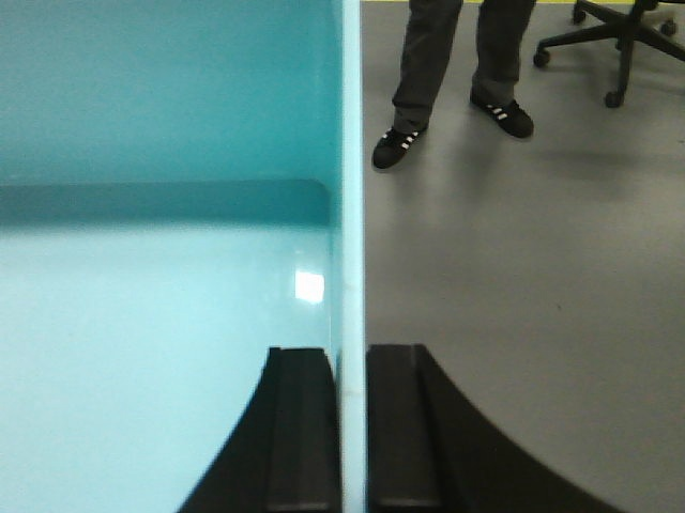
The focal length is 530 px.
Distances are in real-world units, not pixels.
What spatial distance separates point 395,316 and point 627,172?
86.6 cm

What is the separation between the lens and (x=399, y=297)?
135.6 centimetres

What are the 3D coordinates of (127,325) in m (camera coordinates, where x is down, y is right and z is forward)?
(0.036, -0.088, 0.219)

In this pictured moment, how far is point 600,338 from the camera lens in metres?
1.351

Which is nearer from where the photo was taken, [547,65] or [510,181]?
[510,181]

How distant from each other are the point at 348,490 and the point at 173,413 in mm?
152

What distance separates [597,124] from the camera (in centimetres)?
168.8

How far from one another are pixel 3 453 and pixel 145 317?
0.218 ft

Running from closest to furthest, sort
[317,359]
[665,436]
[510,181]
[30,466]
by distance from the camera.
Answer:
[317,359] < [30,466] < [665,436] < [510,181]

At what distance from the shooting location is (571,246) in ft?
4.804

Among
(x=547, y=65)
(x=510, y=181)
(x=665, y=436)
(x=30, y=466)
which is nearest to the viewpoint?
(x=30, y=466)

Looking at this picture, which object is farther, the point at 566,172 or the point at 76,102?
the point at 566,172

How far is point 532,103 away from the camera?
176.0 cm

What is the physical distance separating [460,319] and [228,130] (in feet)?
3.853

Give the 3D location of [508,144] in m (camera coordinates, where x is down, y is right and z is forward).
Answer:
(-0.294, 0.518, 1.650)

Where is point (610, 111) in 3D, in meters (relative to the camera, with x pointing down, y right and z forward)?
(-0.412, 0.866, 1.720)

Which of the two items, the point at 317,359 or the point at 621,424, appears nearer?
the point at 317,359

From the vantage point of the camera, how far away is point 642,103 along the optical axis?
175.1cm

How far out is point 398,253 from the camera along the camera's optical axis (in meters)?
1.426

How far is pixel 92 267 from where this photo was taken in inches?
8.94

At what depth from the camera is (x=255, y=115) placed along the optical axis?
22.6 cm

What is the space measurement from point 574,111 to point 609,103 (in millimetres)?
126

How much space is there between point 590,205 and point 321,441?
161.5cm
